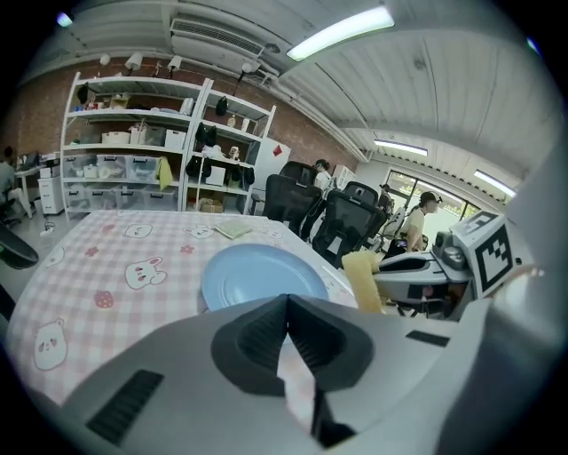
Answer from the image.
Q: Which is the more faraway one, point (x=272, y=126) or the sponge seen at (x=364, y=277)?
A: That's point (x=272, y=126).
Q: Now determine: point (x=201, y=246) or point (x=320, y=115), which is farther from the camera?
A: That would be point (x=320, y=115).
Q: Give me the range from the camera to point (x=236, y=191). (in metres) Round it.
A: 2.0 m, roughly.
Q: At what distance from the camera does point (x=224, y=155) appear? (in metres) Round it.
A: Depth: 1.9 m.
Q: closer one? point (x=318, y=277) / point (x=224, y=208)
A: That would be point (x=318, y=277).
